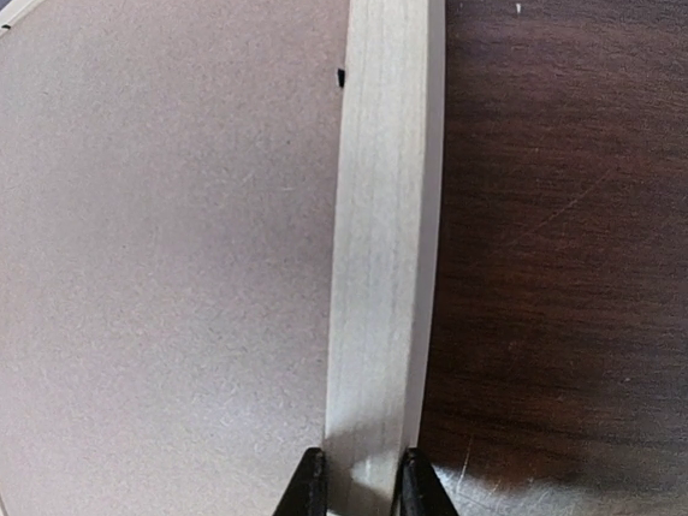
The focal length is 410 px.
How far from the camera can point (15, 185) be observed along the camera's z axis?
0.571 ft

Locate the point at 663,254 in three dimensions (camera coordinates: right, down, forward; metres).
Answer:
(0.078, -0.001, 0.078)

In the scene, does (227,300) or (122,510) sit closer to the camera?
(227,300)

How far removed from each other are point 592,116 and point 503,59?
0.089 feet

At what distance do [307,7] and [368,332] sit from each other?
0.097 metres

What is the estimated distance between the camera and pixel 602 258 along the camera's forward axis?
0.085 metres

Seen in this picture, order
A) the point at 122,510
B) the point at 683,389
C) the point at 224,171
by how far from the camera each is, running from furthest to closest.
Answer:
the point at 122,510 > the point at 224,171 > the point at 683,389

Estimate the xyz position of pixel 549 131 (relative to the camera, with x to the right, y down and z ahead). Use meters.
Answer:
(0.050, -0.031, 0.088)

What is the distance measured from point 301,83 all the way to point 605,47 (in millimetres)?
85

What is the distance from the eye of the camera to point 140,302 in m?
0.135

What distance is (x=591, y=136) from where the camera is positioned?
84 mm

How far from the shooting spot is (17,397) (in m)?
0.183

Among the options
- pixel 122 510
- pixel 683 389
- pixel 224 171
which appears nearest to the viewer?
pixel 683 389

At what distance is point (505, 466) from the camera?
9.6 cm

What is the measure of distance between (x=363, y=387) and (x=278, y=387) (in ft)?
0.134

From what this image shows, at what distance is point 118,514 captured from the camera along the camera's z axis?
6.09 inches

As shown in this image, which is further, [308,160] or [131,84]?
[131,84]

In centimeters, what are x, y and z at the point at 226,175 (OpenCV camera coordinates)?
(-3.6, -2.5, 12.0)

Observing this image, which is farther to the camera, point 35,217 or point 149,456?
point 35,217

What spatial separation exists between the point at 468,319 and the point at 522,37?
0.075m

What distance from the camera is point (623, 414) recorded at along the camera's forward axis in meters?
0.083

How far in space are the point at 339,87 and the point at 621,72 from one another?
76 millimetres

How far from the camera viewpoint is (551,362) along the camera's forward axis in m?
0.091
